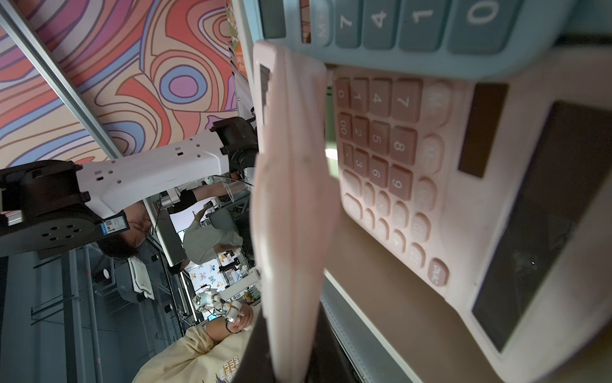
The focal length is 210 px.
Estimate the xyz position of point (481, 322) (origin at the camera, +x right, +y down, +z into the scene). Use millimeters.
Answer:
(90, 59, 104)

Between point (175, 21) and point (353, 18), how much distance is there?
1.841 ft

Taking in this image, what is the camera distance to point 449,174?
9.9 centimetres

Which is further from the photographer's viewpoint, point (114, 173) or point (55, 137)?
point (55, 137)

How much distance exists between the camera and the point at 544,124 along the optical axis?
66 millimetres

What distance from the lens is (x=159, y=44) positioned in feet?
1.611

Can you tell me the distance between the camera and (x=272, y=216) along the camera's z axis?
0.189 feet

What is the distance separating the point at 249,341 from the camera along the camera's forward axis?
0.071 meters

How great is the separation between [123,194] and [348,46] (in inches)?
13.70

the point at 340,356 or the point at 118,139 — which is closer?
the point at 340,356

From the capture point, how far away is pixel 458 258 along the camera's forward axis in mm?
109

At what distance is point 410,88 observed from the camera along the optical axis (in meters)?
0.101

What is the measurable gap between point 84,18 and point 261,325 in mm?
615

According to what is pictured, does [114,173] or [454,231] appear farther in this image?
[114,173]

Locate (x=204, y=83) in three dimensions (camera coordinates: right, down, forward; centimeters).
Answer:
(-25.4, -28.0, 60.0)

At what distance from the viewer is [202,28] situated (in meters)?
0.513

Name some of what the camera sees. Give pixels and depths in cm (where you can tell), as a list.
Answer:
- blue calculator (414, 33): 7.5 cm
- held calculator (291, 198)

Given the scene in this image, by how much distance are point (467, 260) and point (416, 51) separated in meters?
0.092
